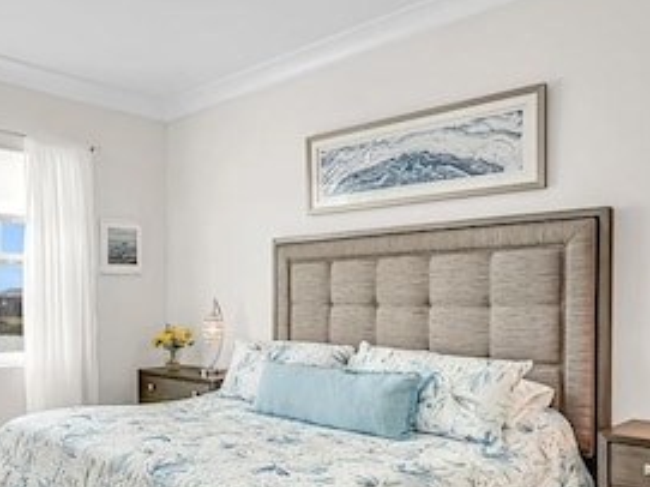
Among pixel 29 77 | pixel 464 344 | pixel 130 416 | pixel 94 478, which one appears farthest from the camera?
pixel 29 77

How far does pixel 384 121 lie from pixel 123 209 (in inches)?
80.0

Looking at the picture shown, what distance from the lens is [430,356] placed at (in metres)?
3.25

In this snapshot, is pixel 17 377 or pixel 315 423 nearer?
pixel 315 423

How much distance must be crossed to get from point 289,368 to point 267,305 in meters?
1.21

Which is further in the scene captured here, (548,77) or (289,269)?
(289,269)

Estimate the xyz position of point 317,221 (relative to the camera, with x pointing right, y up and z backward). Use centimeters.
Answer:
(-8, 12, -424)

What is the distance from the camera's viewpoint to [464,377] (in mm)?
2966

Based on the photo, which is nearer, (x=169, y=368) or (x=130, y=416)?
(x=130, y=416)

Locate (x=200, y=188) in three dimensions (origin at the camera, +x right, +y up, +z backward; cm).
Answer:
(-97, 40, -489)

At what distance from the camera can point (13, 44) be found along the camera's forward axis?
3.78m

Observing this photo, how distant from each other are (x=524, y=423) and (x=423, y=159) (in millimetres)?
1563

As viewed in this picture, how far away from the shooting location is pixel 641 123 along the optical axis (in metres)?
3.30

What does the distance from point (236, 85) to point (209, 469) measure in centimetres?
324

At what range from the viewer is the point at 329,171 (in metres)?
4.18

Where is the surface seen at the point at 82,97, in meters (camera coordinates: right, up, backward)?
(-1.74, 1.03, -4.51)

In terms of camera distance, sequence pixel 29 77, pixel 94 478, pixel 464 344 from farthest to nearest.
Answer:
pixel 29 77 > pixel 464 344 > pixel 94 478

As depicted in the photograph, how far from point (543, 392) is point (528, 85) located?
4.94ft

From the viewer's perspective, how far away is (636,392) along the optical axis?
3.18 meters

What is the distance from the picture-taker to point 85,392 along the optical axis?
4.22m

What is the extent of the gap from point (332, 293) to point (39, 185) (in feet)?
6.75

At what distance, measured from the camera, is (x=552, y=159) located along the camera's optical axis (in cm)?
350

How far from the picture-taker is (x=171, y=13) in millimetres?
3628
